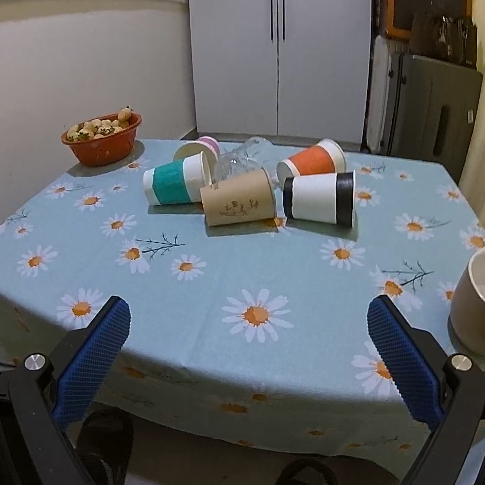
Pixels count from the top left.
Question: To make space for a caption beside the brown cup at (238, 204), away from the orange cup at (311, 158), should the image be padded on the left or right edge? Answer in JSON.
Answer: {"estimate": "left"}

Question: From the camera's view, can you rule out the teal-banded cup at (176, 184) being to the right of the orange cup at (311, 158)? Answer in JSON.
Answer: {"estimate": "yes"}

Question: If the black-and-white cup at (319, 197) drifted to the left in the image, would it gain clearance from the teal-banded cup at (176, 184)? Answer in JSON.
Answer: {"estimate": "no"}

